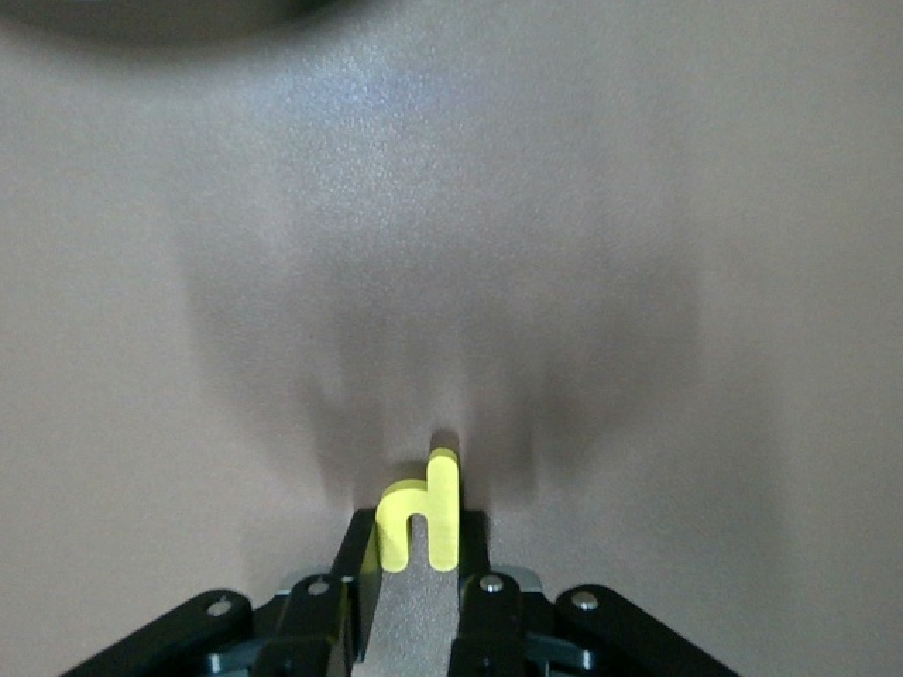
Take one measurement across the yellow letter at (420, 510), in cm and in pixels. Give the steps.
Physical size ≈ 2.2 cm
Endpoints: (377, 510), (457, 510)
Apparent size = 457 - 377 = 80 px
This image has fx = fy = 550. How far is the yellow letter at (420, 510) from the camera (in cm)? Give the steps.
Distance = focal length × physical size / apparent size = 550 × 2.2 / 80 = 15.1 cm
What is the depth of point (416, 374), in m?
0.150
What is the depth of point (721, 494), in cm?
15.5
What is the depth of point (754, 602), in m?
0.160
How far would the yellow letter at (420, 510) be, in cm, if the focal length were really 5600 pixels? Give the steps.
Distance = focal length × physical size / apparent size = 5600 × 2.2 / 80 = 154.0 cm
